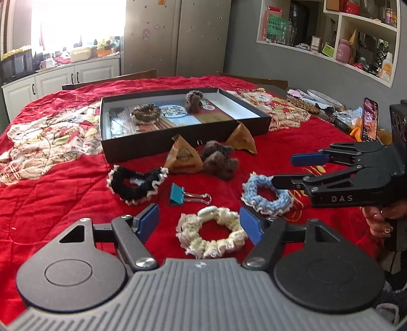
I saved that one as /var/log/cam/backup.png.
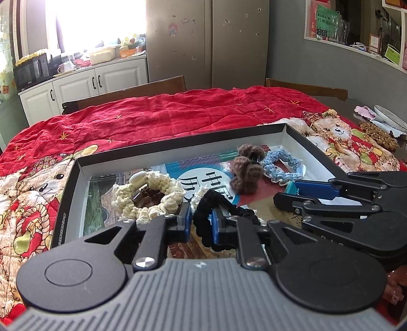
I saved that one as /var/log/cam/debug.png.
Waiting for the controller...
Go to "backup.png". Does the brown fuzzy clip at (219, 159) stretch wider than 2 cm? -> Yes
